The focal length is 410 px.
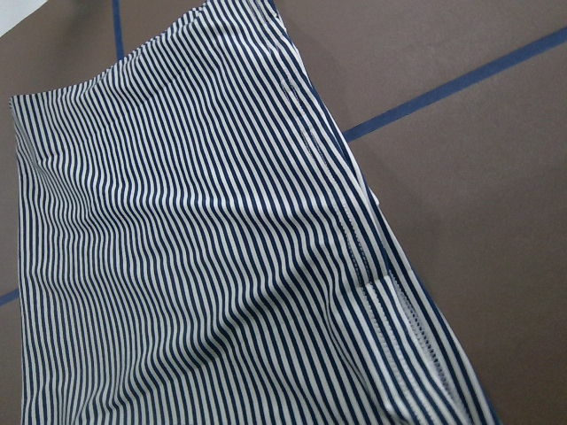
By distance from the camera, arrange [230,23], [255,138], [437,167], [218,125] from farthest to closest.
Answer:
1. [230,23]
2. [218,125]
3. [255,138]
4. [437,167]

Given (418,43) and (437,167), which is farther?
(418,43)

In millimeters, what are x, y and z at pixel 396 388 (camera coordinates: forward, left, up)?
(229, -63, -99)

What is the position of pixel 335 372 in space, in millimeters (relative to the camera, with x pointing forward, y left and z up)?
(250, -31, -98)

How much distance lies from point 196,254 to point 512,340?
21.8 cm

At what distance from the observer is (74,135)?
0.430 meters

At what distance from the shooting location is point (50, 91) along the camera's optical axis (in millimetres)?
458

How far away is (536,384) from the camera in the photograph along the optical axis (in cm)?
21.1

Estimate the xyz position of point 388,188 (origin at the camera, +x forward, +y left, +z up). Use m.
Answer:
(0.276, -0.070, 0.016)

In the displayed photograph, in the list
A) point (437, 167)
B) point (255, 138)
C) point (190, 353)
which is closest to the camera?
point (437, 167)

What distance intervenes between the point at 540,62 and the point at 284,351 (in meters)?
0.246

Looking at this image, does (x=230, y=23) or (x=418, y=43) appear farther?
(x=230, y=23)

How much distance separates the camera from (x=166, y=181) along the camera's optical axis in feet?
1.181

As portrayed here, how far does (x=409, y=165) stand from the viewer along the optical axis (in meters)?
0.275

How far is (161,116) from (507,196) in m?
0.299

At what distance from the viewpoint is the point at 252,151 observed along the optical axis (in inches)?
12.83

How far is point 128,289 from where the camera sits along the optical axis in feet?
1.102

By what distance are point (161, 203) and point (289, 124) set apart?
4.92 inches

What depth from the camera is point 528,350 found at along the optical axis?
0.216 meters

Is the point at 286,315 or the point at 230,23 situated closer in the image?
the point at 286,315

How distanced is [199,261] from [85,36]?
0.350 m

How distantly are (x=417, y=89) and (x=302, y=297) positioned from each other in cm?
16.6

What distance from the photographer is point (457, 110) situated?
0.272 metres
